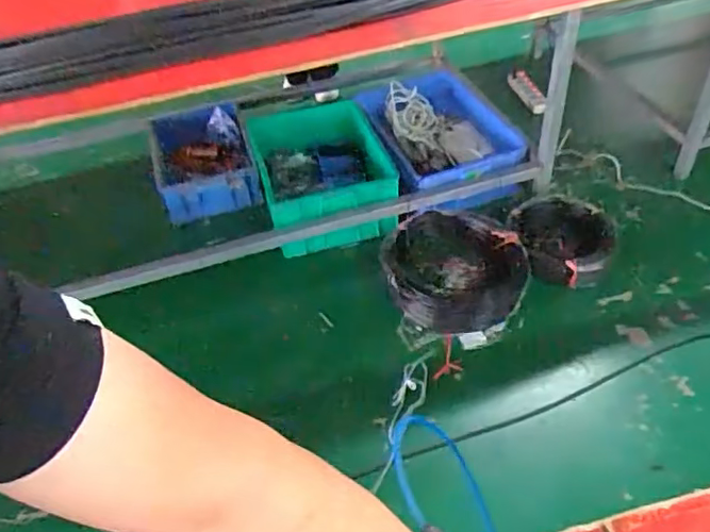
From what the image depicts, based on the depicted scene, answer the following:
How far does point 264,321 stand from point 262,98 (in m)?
1.13

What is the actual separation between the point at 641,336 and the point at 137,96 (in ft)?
4.52

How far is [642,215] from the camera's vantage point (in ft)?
6.18

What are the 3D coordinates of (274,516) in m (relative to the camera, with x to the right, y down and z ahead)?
(-0.048, 0.149, 0.357)

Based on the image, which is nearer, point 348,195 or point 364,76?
point 348,195

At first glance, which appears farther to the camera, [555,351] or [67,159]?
[67,159]

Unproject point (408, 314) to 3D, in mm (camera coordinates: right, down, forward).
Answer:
(149, 136, 1683)

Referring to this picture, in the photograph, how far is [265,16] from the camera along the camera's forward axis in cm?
142.7

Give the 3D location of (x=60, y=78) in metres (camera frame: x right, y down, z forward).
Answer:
(-0.649, -0.414, 1.321)

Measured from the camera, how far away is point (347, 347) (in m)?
1.65

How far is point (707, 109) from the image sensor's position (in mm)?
1919

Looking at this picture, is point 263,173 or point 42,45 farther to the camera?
point 263,173

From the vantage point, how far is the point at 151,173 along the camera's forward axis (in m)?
2.01

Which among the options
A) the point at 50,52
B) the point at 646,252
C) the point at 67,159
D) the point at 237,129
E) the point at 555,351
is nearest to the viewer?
the point at 50,52

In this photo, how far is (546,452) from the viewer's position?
55.08 inches

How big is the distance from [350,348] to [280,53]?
784 mm

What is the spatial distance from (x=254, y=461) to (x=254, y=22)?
4.239 feet

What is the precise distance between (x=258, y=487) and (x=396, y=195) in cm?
151.9

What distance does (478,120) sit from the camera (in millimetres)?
2178

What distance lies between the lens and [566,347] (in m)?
1.59

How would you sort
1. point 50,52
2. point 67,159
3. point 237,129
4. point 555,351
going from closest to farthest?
point 50,52, point 555,351, point 67,159, point 237,129

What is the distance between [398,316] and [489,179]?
56.1 centimetres

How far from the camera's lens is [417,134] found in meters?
2.30
